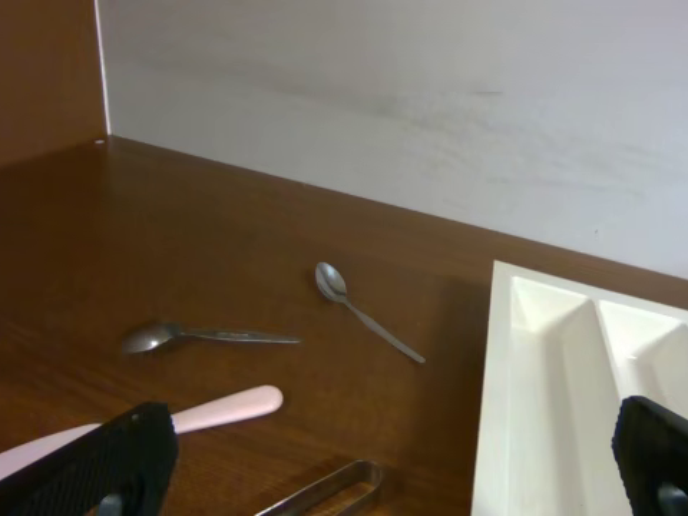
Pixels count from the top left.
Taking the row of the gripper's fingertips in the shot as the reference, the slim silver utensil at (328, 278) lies above it.
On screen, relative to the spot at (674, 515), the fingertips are higher.
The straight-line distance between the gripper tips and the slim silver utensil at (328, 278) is 0.35 m.
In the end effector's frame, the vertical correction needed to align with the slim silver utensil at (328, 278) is 0.14 m down.
